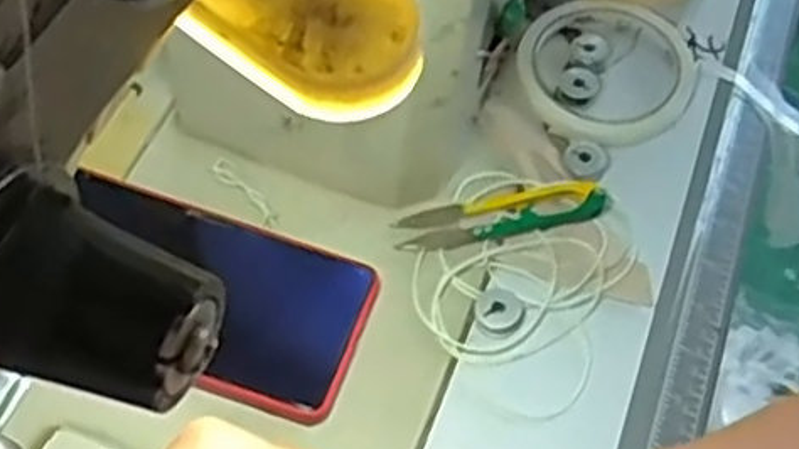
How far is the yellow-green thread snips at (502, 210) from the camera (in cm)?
50.4
